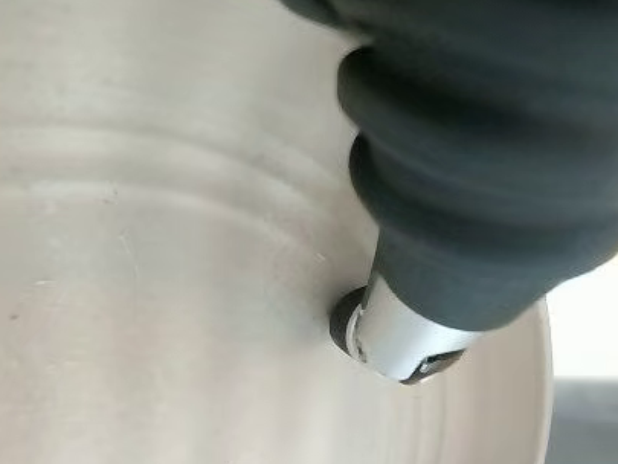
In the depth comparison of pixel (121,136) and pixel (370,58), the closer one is pixel (370,58).
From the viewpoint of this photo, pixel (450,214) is 0.08 m away.
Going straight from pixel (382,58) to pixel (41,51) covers 0.07 m.
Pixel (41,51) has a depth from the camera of 0.09 m.
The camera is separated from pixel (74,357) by 0.11 m.
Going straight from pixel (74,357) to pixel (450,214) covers 0.09 m.
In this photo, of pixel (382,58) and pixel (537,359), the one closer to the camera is pixel (382,58).
